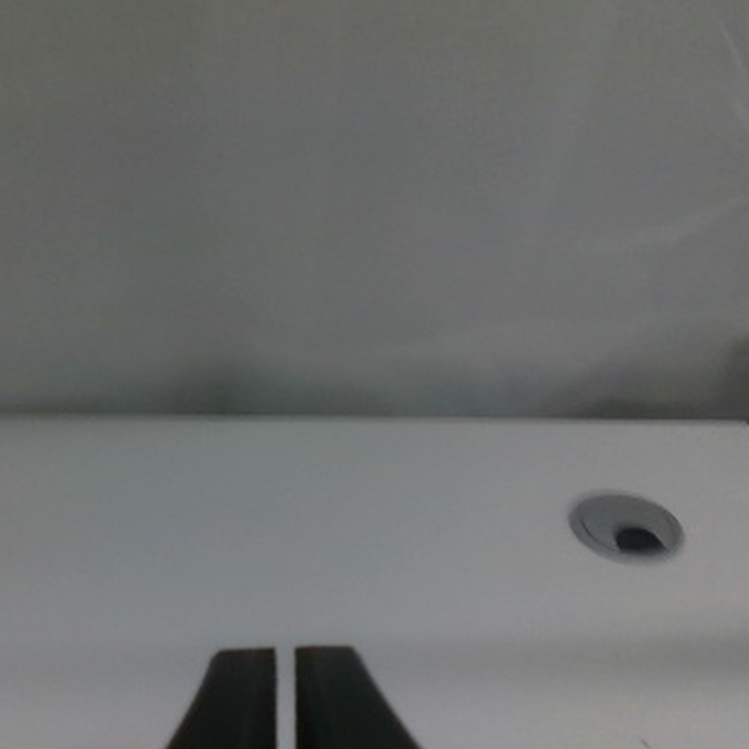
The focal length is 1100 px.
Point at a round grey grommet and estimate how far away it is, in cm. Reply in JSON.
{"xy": [628, 530], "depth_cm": 57.1}
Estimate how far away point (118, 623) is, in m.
0.512
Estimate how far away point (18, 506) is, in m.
0.584
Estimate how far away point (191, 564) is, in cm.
54.7
